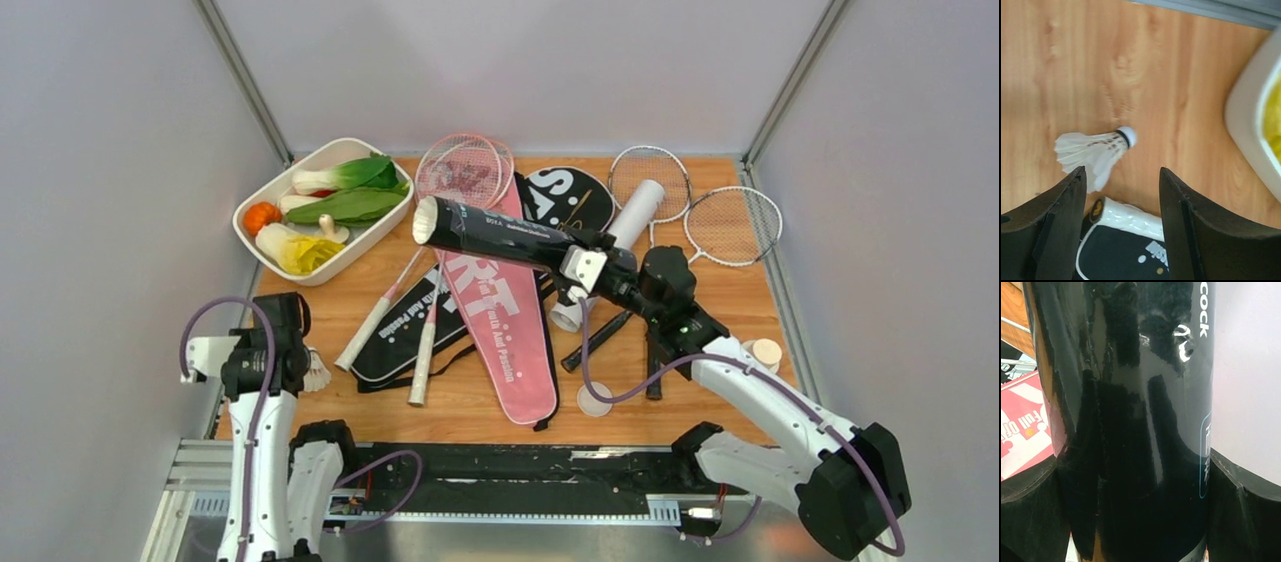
Can you tell me the distance from the gripper's fingers to the shuttlecock seen at (1093, 150)? A rough figure will do. Write numbers in words.
Answer:
ten centimetres
What's the approach distance from the fingertips to the white racket handle seen at (1129, 217)? A rough figure will do. Write numbers in words.
Answer:
three centimetres
Looking down the gripper's axis, how far ahead of the tips is the dish seen at (1247, 131)? A rough figure will do. Write numbers in words.
Answer:
twelve centimetres
Whether the dish seen at (1247, 131) is to the gripper's right. Write 1 for yes and 0 for no.
Answer:
1
